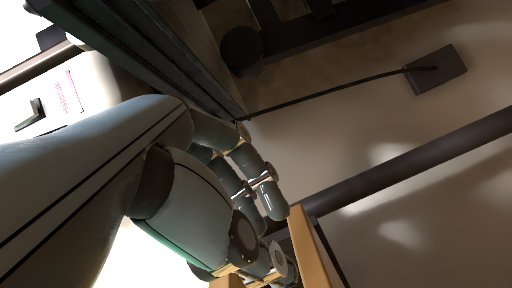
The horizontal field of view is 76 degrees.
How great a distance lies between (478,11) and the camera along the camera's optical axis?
0.718 m

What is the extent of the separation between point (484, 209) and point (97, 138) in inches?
30.86

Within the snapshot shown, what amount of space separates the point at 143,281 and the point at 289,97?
54.3cm

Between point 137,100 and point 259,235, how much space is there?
12.0cm

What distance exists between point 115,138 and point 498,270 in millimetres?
805

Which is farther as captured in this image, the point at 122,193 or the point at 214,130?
the point at 214,130

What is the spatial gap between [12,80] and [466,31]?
833 mm

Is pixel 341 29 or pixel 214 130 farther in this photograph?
pixel 341 29

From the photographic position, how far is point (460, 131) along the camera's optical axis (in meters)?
0.524

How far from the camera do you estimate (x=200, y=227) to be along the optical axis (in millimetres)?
112

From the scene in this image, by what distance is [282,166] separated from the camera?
743 millimetres

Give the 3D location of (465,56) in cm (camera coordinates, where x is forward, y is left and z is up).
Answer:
(71.1, -45.3, 18.9)

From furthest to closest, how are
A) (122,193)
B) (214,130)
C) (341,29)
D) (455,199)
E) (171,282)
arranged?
(171,282) → (455,199) → (341,29) → (214,130) → (122,193)

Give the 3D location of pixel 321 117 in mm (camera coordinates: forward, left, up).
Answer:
(743, -148, 60)

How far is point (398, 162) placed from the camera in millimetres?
529

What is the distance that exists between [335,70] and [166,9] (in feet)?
1.663

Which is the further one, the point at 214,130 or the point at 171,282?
the point at 171,282

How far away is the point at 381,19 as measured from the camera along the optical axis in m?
0.634

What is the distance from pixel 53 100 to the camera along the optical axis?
0.350m

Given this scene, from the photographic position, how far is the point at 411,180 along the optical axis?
698 mm

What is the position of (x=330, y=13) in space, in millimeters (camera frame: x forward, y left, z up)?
(619, -140, 246)

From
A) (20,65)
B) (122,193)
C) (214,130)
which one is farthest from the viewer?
(20,65)

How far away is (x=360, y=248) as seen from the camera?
2.287ft
